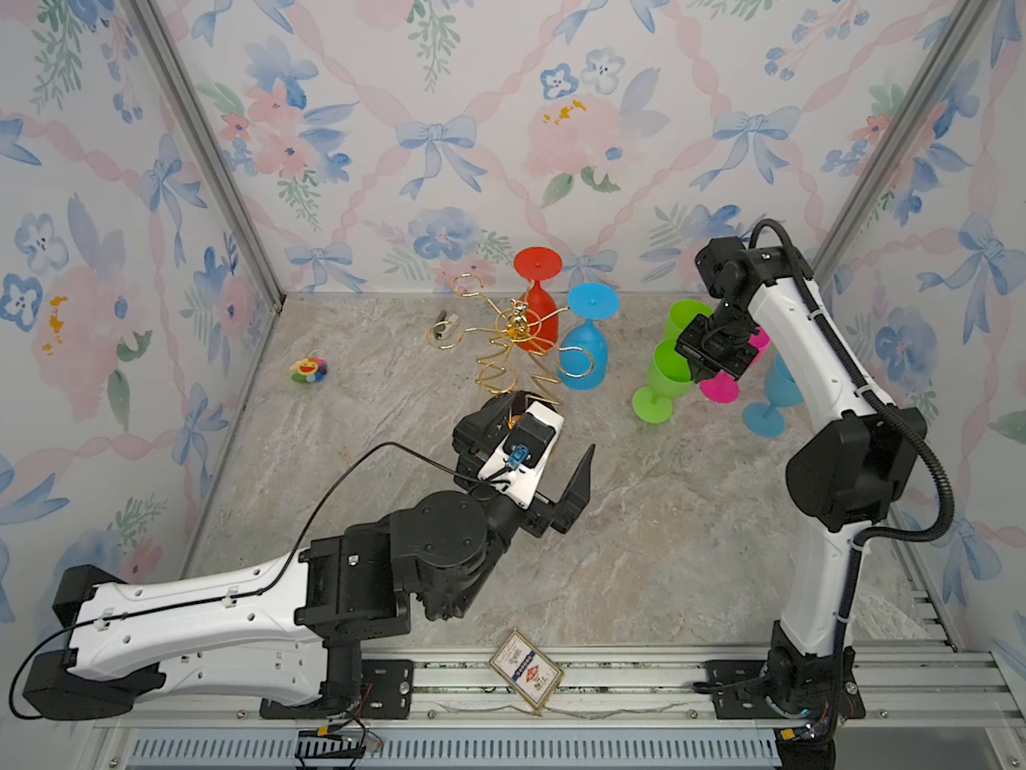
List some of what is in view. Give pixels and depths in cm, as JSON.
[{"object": "colourful small toy", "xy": [308, 370], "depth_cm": 108.6}, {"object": "red wine glass", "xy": [535, 264], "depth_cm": 85.4}, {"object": "diamond printed card", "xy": [517, 659], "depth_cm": 76.9}]
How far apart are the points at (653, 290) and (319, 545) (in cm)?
98.7
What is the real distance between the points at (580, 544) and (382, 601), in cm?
51.9
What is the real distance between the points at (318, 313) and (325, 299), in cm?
4.0
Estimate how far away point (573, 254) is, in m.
1.185
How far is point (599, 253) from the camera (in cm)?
118.8
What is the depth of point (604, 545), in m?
0.889
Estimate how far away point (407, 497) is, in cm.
94.0
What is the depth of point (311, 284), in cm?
125.2
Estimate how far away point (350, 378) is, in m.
1.101
